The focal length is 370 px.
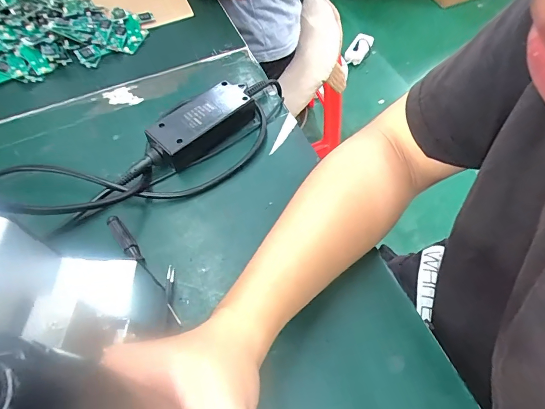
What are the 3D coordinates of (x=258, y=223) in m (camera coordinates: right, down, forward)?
(-0.014, 0.019, 0.376)

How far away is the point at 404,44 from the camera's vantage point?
5.491 ft

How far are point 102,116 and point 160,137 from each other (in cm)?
11.2

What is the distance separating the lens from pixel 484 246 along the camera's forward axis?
281 millimetres

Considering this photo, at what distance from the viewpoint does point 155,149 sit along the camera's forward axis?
0.394m

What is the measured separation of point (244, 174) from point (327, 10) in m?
0.673

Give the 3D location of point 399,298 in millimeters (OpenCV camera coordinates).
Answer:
(114, 85, 334)

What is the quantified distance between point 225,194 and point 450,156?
214 mm

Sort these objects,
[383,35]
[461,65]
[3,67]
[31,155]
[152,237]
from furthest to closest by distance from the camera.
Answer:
[383,35] > [3,67] > [31,155] > [152,237] > [461,65]

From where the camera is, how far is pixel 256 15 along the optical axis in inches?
28.49

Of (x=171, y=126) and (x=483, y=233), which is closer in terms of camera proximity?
(x=483, y=233)

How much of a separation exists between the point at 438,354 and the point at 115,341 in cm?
25.2

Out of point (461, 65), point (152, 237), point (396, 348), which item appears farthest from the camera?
point (152, 237)

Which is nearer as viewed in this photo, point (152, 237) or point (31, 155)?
point (152, 237)

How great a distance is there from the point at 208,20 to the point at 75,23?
0.591 ft

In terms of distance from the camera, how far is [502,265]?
0.274 meters

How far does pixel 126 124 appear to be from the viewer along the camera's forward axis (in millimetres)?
445

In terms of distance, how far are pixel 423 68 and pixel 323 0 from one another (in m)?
0.958

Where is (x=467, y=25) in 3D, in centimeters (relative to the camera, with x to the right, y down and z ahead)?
(90.1, -82.7, 171.9)

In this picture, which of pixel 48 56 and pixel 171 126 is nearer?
pixel 171 126

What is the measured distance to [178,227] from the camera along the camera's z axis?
0.375m

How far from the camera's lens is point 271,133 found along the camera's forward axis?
42.8cm

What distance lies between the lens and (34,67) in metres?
0.486
